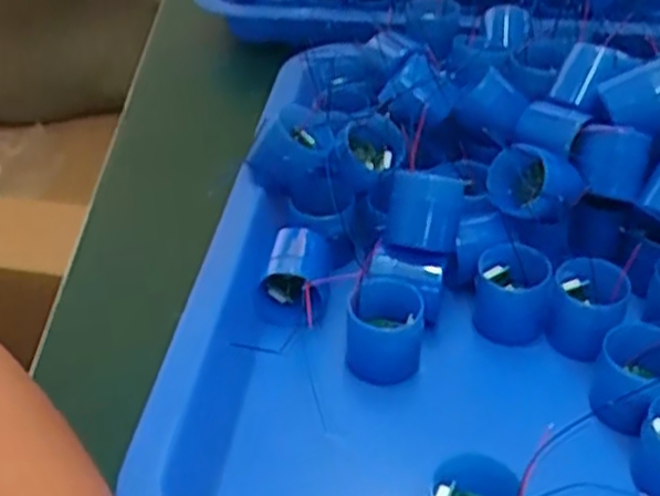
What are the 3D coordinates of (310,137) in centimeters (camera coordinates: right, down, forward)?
(-0.9, -4.8, 37.4)

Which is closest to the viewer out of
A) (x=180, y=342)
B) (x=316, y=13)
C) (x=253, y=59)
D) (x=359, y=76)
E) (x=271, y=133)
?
(x=180, y=342)

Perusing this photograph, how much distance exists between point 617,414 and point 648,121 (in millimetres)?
127

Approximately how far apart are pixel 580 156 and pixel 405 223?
85 mm

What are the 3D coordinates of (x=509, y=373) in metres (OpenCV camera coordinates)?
(0.073, 0.051, 0.343)

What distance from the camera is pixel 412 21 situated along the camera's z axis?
0.473 metres

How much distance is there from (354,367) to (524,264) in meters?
0.080

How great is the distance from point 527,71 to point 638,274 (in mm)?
121

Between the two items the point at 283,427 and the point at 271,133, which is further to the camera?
the point at 271,133

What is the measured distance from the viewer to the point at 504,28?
1.507 feet

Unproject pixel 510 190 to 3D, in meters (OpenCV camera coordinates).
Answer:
(0.078, -0.025, 0.367)

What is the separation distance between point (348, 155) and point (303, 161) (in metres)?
0.029

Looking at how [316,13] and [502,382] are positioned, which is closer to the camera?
[502,382]

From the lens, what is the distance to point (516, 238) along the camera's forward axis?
1.167 feet

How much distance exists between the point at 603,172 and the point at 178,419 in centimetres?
20.6

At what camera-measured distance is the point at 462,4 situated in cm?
47.3

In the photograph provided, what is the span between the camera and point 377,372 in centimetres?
33.7

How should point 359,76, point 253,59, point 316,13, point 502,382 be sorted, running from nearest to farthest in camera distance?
1. point 502,382
2. point 359,76
3. point 316,13
4. point 253,59

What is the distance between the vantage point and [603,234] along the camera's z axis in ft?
1.198

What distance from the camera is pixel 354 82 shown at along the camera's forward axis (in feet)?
1.496

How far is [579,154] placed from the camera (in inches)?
14.40

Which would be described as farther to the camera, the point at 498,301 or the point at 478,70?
the point at 478,70

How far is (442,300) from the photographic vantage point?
35.8 centimetres
